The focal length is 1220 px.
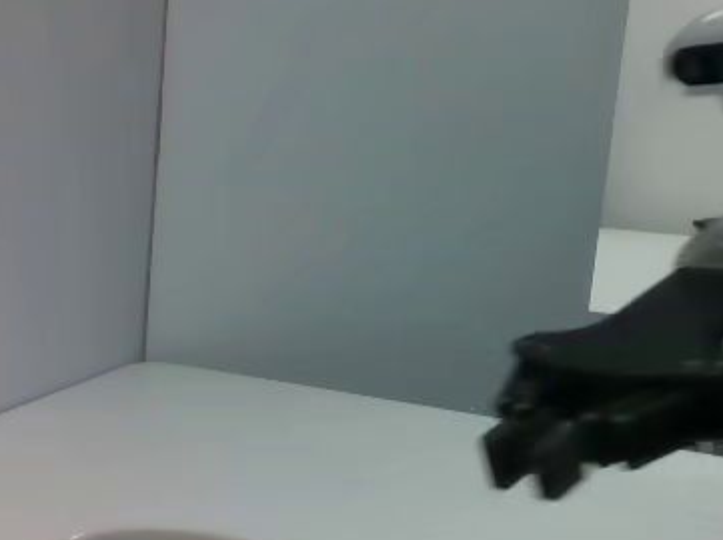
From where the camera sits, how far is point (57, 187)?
2.651ft

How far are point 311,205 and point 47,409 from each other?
0.268 meters

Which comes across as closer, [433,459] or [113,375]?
[433,459]

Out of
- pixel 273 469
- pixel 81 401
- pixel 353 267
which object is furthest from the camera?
pixel 353 267

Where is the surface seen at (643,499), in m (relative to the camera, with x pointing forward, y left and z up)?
(0.735, -0.170, -0.138)

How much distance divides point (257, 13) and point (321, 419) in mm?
314

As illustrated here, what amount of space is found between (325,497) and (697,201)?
5.589ft

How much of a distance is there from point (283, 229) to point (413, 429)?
0.211m

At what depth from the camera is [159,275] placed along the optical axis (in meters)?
0.957

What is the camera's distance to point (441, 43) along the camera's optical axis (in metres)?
0.960

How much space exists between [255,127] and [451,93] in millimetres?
158

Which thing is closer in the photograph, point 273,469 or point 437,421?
point 273,469

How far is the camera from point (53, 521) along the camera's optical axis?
2.025 ft

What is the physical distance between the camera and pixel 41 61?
0.772m

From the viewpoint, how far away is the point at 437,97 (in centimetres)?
96.9

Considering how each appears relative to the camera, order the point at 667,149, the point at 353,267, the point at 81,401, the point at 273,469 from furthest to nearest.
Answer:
the point at 667,149, the point at 353,267, the point at 81,401, the point at 273,469

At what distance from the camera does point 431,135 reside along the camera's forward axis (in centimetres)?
97.3

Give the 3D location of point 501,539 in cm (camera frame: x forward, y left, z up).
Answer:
(64.5, -7.4, -14.3)

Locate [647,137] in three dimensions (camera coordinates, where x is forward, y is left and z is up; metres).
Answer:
(2.260, -0.528, 0.246)

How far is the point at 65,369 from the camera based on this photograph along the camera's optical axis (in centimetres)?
85.3

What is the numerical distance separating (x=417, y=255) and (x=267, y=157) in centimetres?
14.6

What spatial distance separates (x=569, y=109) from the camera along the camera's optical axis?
3.256 feet
